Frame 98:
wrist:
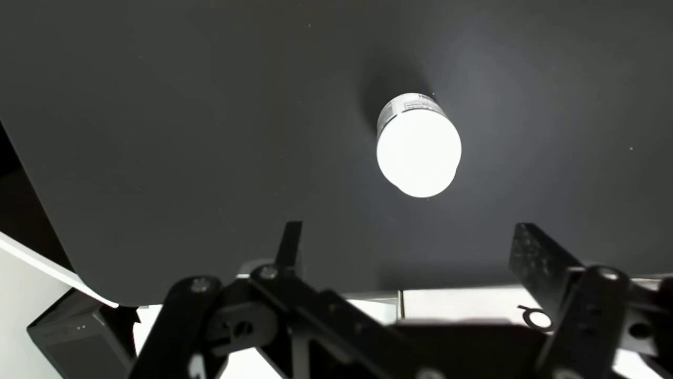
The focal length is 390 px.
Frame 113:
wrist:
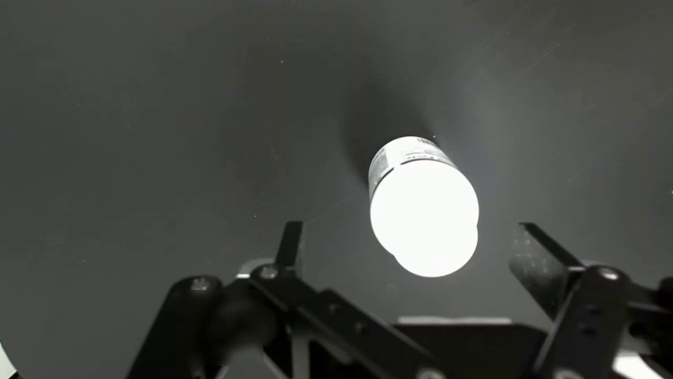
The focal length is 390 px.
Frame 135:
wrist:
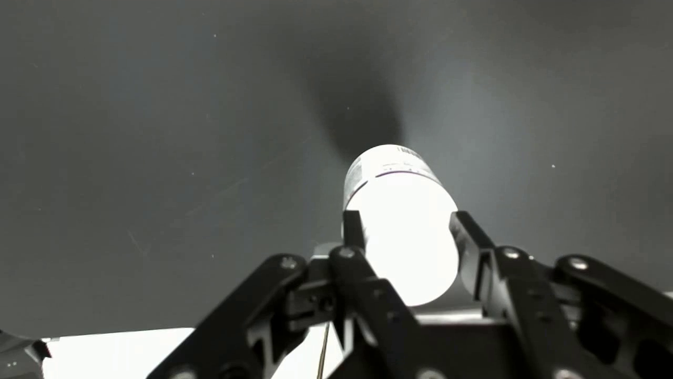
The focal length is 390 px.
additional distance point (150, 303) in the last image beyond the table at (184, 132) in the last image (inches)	2.6
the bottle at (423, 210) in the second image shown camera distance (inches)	7.2
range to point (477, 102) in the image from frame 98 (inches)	12.4
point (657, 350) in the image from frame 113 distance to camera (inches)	4.4
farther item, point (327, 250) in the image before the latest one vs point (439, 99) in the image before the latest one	point (327, 250) in the image before the latest one
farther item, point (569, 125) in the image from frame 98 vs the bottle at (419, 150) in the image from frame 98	point (569, 125) in the image from frame 98
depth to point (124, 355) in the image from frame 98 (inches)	33.9
